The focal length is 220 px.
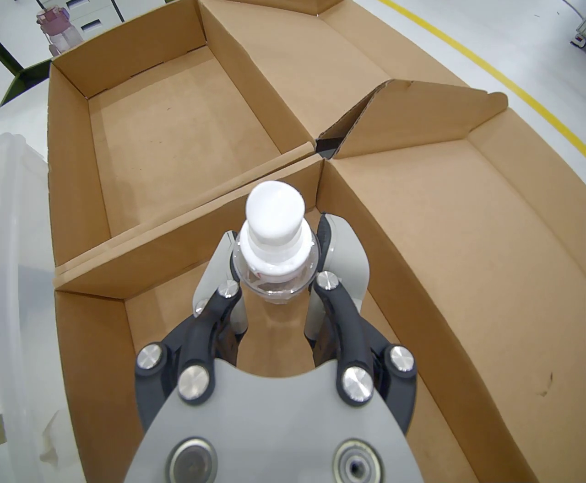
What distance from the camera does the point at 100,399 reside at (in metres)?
0.132

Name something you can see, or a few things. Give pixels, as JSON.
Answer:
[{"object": "clear round collar", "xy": [274, 216]}]

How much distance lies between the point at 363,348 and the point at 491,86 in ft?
5.603

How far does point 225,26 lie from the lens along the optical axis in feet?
0.769

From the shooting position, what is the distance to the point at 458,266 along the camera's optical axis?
0.441 ft

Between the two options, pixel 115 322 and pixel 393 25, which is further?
pixel 393 25

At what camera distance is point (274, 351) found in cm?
17.6

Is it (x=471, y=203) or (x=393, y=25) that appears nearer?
(x=471, y=203)

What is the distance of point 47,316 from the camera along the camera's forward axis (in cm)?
13.2

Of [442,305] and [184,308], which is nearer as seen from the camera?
[442,305]

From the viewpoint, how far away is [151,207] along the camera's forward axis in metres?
0.234

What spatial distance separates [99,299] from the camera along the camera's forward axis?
17.4 cm

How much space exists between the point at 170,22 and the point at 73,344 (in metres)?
0.398

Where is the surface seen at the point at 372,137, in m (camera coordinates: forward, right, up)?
(0.158, 0.064, 0.070)

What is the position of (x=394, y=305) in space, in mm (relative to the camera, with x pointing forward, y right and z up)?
(157, 80, -54)

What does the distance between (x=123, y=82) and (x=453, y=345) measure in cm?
49.2

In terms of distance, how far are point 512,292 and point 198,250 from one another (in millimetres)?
235

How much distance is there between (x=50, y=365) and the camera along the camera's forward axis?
0.117 meters
